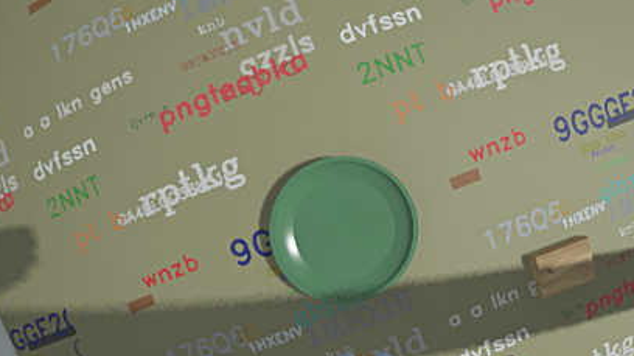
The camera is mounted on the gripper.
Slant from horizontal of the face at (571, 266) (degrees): 0
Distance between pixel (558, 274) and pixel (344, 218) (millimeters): 221
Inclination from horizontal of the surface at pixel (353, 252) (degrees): 0
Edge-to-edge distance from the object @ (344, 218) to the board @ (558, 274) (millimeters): 121
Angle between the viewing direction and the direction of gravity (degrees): 2
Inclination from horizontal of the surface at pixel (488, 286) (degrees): 0
